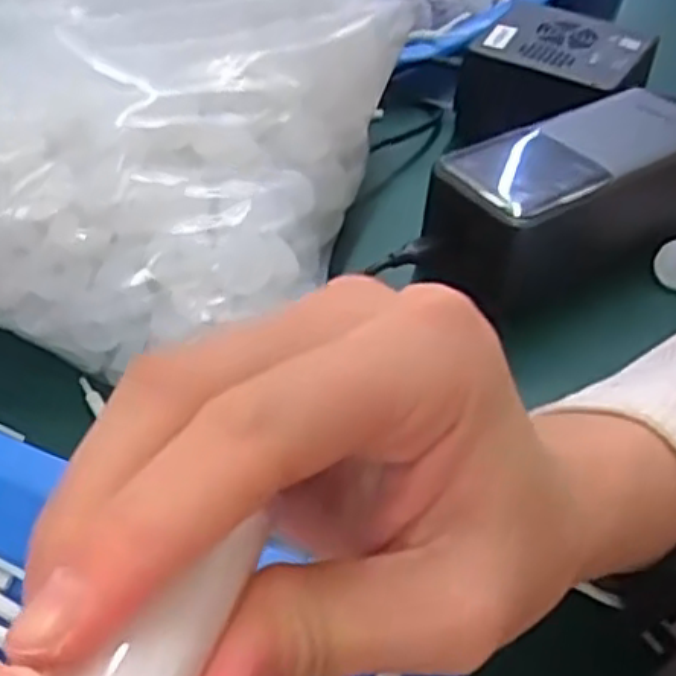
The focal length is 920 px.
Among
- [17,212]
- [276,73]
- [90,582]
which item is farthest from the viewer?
[276,73]

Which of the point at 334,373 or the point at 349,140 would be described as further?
the point at 349,140

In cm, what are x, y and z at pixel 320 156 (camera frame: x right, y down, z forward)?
(-0.7, -7.1, 36.1)

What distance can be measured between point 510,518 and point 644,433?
79 mm

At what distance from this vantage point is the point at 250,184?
12.77 inches

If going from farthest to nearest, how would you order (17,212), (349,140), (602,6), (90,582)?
(602,6) > (349,140) > (17,212) > (90,582)

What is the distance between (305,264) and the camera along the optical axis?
0.34 metres

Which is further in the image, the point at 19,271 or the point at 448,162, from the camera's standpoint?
the point at 448,162

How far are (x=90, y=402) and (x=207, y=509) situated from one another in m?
0.21

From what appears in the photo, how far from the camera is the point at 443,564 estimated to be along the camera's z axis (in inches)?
6.13

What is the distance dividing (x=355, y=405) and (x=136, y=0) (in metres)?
0.24

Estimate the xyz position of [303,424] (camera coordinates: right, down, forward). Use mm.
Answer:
(-5, 13, 135)

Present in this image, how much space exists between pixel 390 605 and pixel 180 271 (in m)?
0.18

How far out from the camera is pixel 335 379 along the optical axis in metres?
0.14

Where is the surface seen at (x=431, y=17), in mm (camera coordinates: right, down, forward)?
(56, -192, 562)

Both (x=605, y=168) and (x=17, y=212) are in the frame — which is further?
(x=605, y=168)

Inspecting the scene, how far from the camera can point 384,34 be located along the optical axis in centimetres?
39.5

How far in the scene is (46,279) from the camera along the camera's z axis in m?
0.31

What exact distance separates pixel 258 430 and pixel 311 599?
0.03 meters

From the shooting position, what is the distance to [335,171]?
1.200 ft

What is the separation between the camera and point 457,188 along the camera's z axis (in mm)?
361

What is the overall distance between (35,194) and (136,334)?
57mm

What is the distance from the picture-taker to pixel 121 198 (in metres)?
0.31
